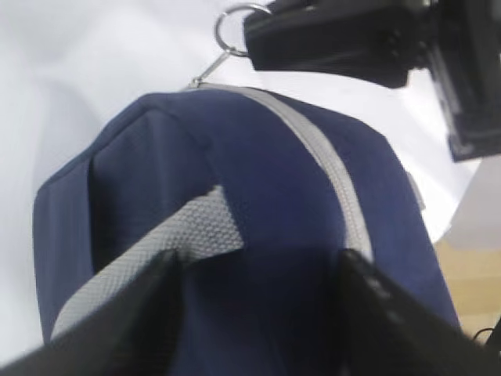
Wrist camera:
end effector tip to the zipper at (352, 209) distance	3.6 centimeters
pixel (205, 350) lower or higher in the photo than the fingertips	lower
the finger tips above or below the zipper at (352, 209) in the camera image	below
